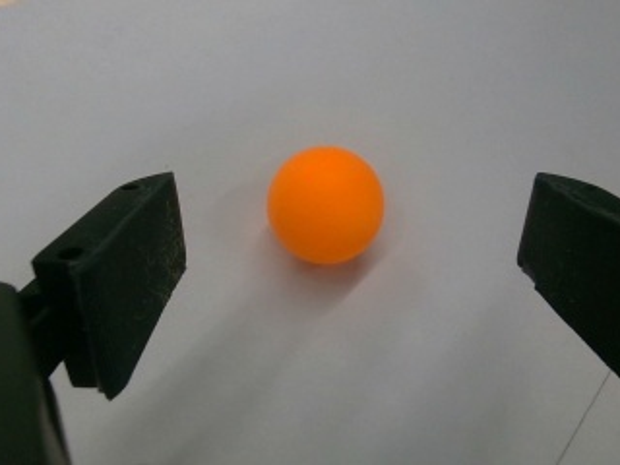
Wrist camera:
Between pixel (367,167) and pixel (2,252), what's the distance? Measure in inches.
5.0

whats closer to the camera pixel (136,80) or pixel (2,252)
pixel (2,252)

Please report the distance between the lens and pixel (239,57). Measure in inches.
8.1

